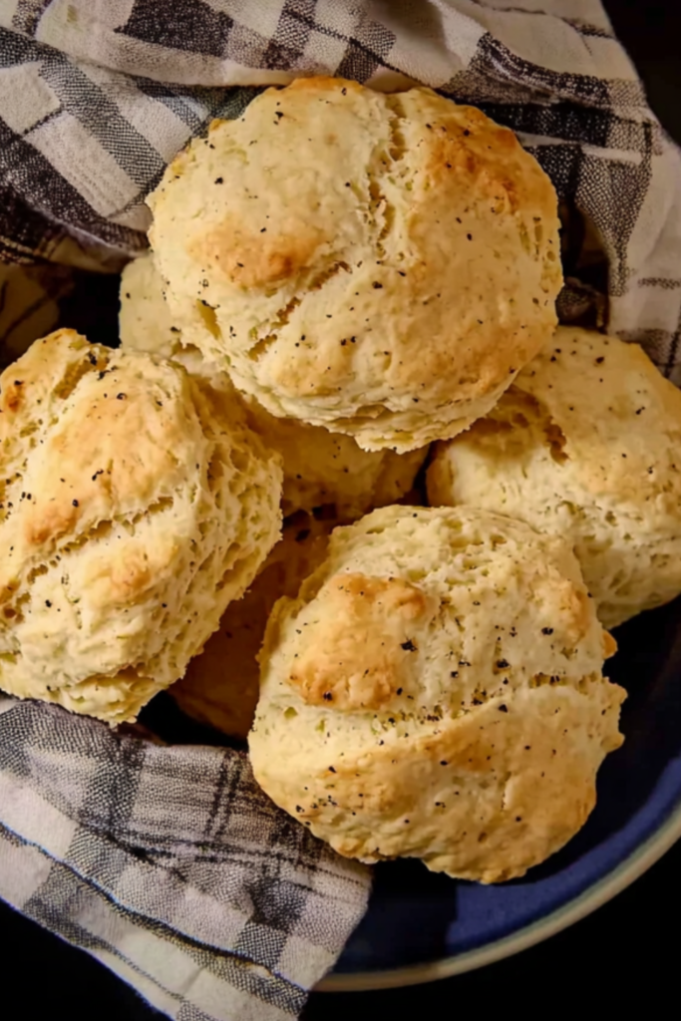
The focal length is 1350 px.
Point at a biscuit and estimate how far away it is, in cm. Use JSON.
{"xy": [363, 258], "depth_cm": 23.3}
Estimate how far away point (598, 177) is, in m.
0.27
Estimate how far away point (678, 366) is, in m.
0.29
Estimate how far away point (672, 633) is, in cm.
28.5
